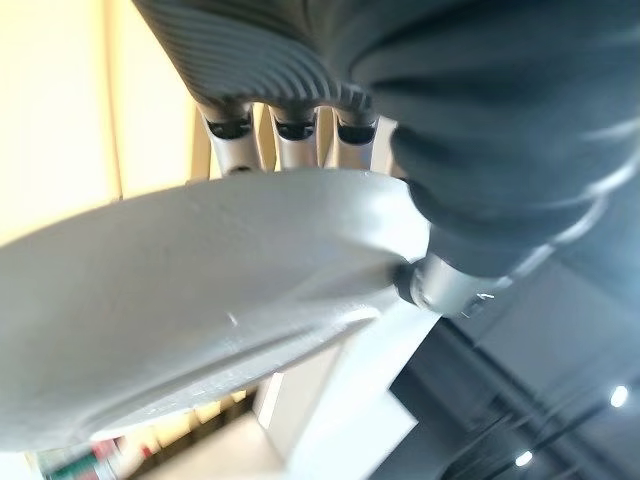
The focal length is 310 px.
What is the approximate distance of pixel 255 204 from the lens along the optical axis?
8.1 centimetres

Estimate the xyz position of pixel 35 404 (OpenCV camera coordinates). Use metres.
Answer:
(-0.071, 0.035, 0.077)

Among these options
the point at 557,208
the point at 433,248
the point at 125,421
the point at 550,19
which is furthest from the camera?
the point at 125,421

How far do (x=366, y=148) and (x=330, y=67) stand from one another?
7.7 cm

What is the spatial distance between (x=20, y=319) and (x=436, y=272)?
0.341 ft

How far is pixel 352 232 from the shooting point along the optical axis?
0.322ft

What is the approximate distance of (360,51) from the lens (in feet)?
0.199

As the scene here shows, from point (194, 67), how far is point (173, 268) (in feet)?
0.172

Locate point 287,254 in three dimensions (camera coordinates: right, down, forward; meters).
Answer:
(-0.011, -0.001, 0.090)

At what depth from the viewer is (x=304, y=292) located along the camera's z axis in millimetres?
99

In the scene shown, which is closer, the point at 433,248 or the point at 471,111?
the point at 471,111

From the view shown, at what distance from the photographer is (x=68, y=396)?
8.0 cm

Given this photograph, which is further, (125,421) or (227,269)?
(125,421)

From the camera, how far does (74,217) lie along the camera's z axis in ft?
0.227

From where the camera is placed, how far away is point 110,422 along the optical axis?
0.377 ft

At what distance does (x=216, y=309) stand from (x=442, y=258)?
0.211 feet

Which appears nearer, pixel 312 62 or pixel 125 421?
pixel 312 62

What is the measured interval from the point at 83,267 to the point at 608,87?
0.103 m

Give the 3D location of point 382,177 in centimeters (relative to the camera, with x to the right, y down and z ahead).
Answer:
(1.8, -2.6, 10.0)

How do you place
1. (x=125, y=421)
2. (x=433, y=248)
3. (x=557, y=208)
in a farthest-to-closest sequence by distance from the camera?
(x=125, y=421), (x=433, y=248), (x=557, y=208)

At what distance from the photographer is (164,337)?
8.4 centimetres

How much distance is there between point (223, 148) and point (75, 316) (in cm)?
7.9

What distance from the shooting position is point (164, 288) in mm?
79
